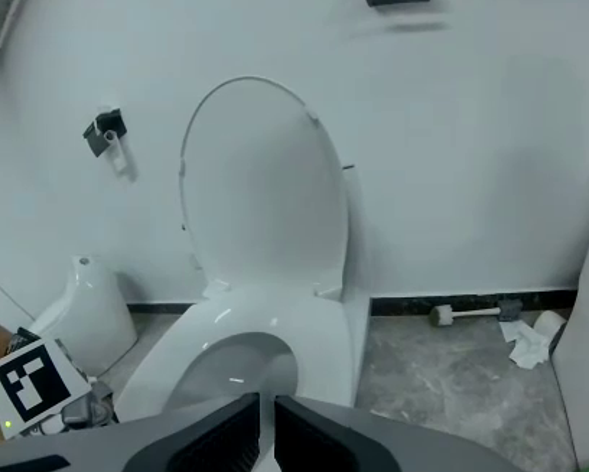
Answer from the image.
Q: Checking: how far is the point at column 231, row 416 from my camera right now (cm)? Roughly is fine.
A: 7 cm.
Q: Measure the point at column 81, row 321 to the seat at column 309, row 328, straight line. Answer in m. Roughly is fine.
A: 1.16 m.
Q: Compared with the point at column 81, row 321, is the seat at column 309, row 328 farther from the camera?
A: No.
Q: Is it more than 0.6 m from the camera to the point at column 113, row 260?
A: Yes.
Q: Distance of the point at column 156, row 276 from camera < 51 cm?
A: No.
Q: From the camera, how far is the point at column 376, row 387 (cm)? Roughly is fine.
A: 55 cm.
